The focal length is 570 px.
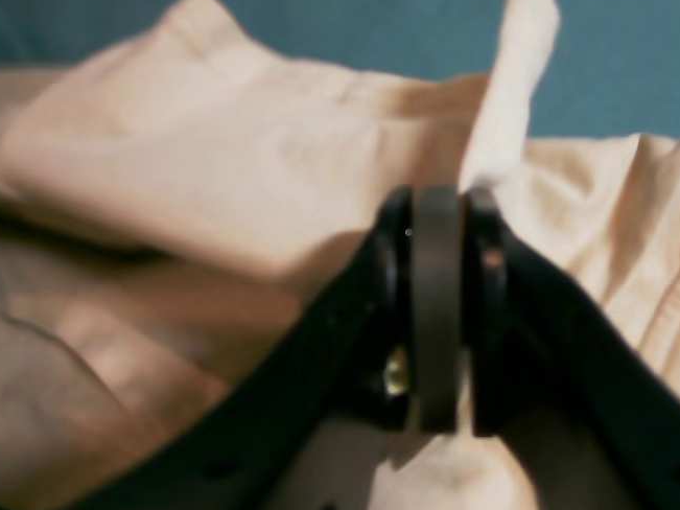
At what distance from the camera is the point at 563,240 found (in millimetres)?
175

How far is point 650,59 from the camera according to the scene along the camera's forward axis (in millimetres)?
185

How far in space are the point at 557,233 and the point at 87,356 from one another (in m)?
0.18

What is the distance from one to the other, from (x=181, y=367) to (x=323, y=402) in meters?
0.16

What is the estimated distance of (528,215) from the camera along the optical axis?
176 mm

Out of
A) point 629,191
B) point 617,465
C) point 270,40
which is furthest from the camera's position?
point 270,40

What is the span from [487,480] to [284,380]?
0.456ft

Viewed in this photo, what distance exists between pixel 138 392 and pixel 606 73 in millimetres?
203

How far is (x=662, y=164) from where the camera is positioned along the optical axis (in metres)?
0.17

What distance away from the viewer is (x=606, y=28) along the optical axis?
0.624 feet

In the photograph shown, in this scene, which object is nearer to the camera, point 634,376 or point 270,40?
point 634,376

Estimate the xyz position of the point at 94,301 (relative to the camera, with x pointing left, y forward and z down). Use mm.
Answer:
(91, 240, 18)

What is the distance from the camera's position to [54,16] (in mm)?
257

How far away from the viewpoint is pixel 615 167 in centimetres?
17.5

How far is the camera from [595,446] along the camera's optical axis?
0.191ft

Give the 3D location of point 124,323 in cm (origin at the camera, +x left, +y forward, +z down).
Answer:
(7.8, 23.3, 2.6)

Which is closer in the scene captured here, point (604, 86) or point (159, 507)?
point (159, 507)

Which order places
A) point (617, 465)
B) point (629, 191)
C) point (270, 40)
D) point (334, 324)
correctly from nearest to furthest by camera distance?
point (617, 465)
point (334, 324)
point (629, 191)
point (270, 40)

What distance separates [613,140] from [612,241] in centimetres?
3.4

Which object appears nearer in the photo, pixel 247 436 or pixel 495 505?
pixel 247 436

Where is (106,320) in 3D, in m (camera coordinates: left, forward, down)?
(0.085, 0.236, 0.025)

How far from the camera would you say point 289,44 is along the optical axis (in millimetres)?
224
